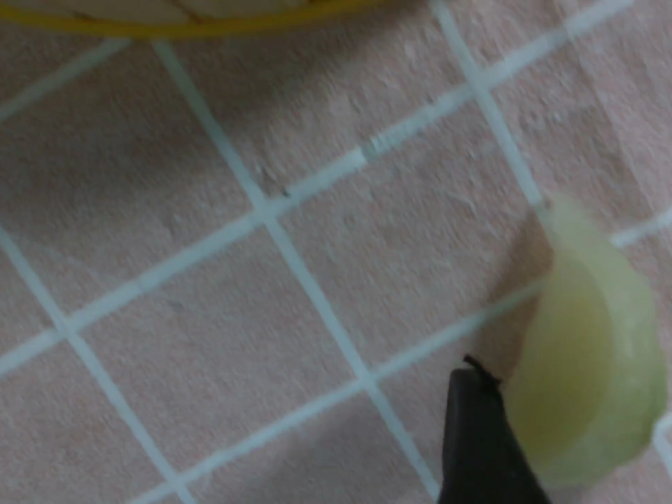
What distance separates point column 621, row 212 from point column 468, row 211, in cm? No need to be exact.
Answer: approximately 3 cm
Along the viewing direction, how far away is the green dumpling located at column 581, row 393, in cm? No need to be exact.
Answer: approximately 12 cm
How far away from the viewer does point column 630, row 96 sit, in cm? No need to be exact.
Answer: approximately 12 cm
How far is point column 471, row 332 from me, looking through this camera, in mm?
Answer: approximately 130 mm
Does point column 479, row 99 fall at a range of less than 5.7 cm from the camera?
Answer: no
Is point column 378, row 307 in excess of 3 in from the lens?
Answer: yes
